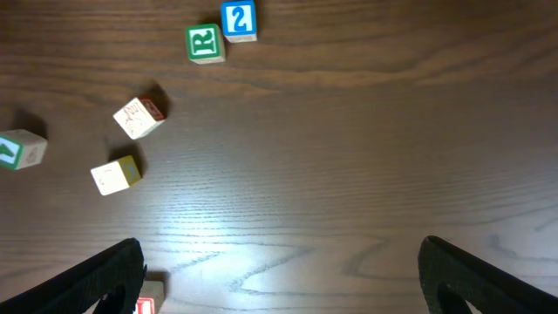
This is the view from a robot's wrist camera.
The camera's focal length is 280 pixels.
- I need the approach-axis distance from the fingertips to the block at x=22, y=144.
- Around 7.2 inches to go.
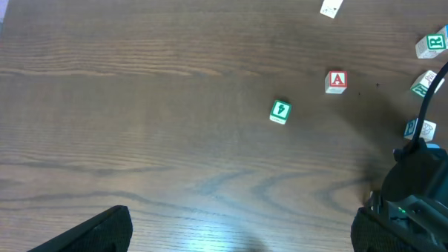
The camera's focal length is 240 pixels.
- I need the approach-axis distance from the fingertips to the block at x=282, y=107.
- Around 12.6 inches to go.
